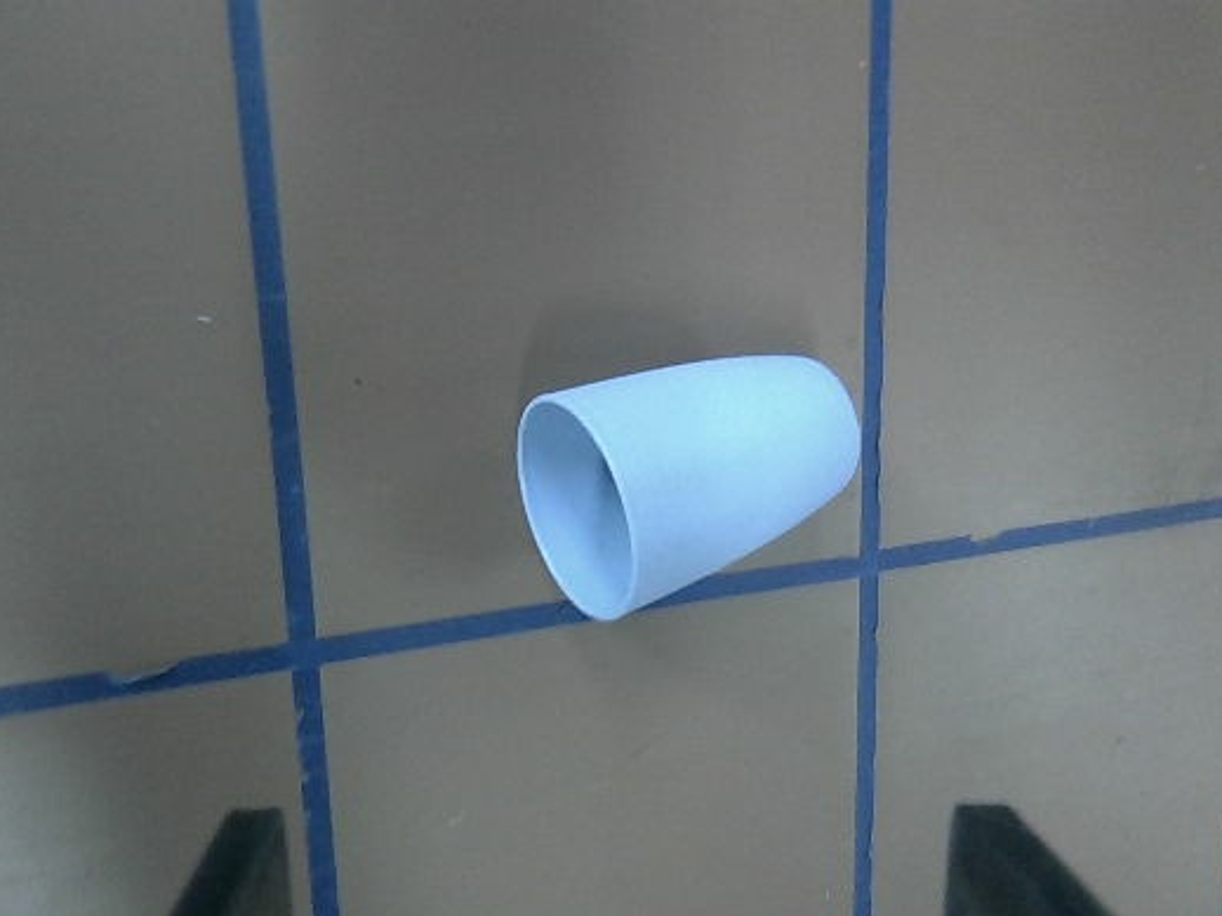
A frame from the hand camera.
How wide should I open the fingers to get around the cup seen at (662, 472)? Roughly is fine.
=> 3 inches
